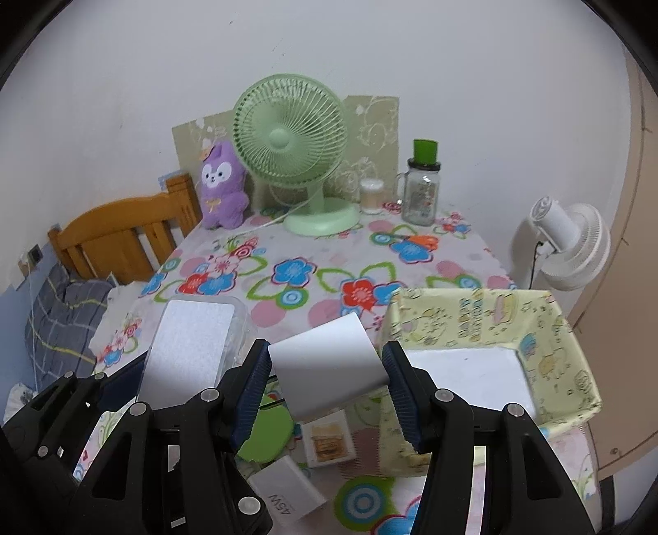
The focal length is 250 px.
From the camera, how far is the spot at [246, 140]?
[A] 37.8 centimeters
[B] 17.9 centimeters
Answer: [A]
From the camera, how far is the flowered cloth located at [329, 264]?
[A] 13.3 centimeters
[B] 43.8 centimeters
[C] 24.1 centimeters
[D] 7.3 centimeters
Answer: [B]
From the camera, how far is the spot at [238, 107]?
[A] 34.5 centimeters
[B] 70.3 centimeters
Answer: [A]
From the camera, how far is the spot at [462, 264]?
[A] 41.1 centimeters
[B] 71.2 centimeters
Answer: [A]
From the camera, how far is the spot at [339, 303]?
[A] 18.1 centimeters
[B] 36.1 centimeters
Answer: [B]
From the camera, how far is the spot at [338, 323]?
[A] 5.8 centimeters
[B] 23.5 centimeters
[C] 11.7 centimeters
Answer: [C]
